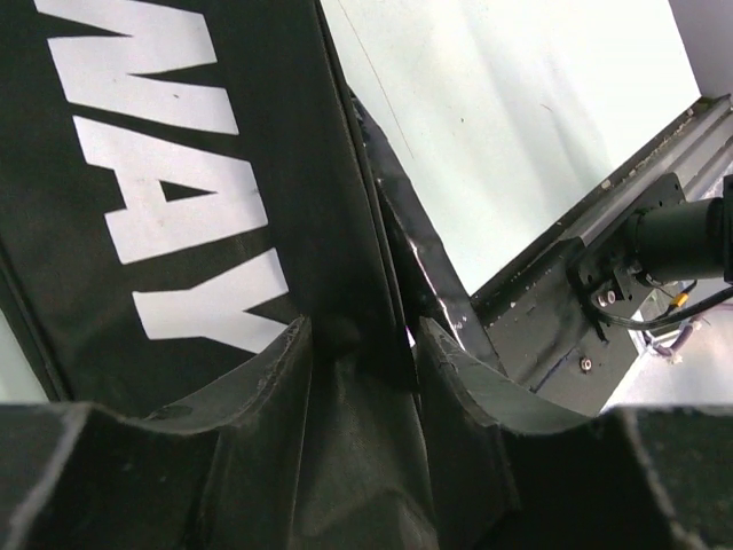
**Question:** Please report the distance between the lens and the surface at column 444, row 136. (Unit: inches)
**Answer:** Close to 11.4 inches.

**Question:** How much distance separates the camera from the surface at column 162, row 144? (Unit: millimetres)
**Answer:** Somewhere near 187 millimetres.

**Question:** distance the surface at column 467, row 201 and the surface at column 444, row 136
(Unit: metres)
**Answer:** They're about 0.044 metres apart.

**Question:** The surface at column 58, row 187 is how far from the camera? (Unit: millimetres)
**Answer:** Estimated at 169 millimetres.

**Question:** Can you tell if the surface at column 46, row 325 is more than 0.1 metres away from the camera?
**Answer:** Yes

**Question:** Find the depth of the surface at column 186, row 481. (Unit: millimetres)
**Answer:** Close to 52 millimetres.

